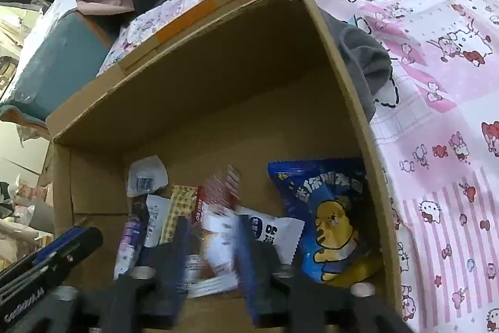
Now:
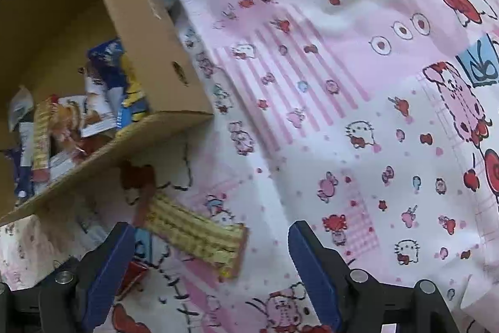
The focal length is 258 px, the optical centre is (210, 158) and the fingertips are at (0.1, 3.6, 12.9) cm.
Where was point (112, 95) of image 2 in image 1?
[290, 228]
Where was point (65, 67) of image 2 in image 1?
[220, 159]
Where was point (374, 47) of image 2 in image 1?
out of view
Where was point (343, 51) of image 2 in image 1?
out of view
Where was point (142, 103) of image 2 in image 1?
[338, 265]
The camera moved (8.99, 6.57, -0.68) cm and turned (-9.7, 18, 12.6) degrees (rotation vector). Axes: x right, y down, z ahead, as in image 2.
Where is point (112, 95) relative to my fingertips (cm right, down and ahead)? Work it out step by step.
In image 1: (290, 228)
Lens distortion: too large to triangulate
Depth by eye ≈ 20.3 cm
Right of the camera ≈ -8.4 cm
Down from the camera ≈ -5.3 cm
Offset = (right, down, depth) − fingertips = (-8.4, -5.3, 20.3) − (0.1, 3.6, 12.9) = (-8.5, -8.9, 7.4) cm
If I closed now, would that point be between the fingertips? no
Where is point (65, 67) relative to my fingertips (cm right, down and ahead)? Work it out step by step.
In image 1: (220, 159)
Lens distortion: too large to triangulate
Depth by eye ≈ 23.6 cm
Right of the camera ≈ -15.9 cm
Down from the camera ≈ -9.9 cm
Offset = (right, down, depth) − fingertips = (-15.9, -9.9, 23.6) − (0.1, 3.6, 12.9) = (-16.0, -13.5, 10.7) cm
If I closed now, would that point be between the fingertips? no
